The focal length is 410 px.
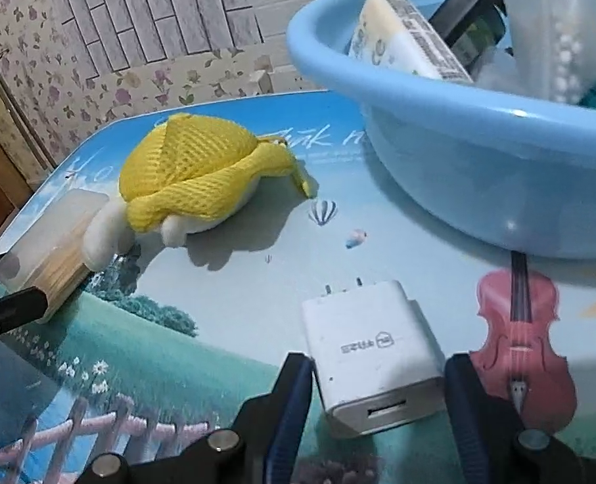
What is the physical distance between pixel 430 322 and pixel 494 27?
0.16 metres

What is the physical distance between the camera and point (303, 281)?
0.19 meters

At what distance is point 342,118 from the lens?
28.4 centimetres

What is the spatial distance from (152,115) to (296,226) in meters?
0.29

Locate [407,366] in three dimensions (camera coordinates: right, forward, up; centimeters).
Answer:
(3.1, 11.1, -3.7)

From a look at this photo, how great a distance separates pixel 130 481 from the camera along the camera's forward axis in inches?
2.71

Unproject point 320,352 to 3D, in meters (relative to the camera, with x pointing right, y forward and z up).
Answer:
(0.007, 0.122, -0.034)

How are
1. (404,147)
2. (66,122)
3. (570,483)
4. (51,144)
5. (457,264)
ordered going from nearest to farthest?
(570,483), (404,147), (457,264), (66,122), (51,144)

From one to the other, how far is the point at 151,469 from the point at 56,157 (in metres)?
1.79

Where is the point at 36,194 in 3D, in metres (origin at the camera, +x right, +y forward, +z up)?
(-0.302, 0.387, 0.055)

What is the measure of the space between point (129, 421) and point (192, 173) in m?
0.12

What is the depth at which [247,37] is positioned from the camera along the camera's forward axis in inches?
32.57

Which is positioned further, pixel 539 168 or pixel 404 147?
pixel 404 147

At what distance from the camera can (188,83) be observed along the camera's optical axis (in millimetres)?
984

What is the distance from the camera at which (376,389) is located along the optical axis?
0.11 m

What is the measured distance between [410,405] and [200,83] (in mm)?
1014

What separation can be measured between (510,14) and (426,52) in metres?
0.04

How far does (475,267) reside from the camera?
164 mm

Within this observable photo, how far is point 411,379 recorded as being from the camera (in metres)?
0.11

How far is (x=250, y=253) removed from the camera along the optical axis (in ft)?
0.69

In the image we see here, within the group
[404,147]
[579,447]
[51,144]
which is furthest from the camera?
[51,144]

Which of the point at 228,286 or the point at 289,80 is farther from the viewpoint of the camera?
the point at 289,80

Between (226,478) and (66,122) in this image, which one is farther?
(66,122)
